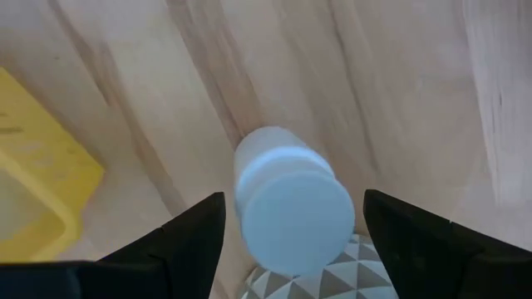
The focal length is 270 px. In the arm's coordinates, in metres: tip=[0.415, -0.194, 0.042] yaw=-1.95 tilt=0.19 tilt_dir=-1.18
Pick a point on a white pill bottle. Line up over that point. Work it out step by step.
White pill bottle: pixel (290, 199)
Where the gripper would land: (293, 199)
Error right in the picture ≈ -0.007 m
Error up in the picture ≈ 0.011 m
Picture right, in the arm's axes = (cos(yaw), sin(yaw)) = (cos(-1.95), sin(-1.95)) = (-0.370, -0.929)
Picture up, in the arm's axes = (-sin(yaw), cos(yaw)) = (0.929, -0.370)
Move = error right · picture right + error up · picture up = -0.007 · (-0.370, -0.929) + 0.011 · (0.929, -0.370) = (0.013, 0.002) m
Target = tip + move = (0.415, -0.194) + (0.013, 0.002) = (0.428, -0.192) m
Distance to move = √(0.013² + 0.002²) = 0.013 m
Lined up already (within 0.02 m)? 0.013 < 0.02, so yes
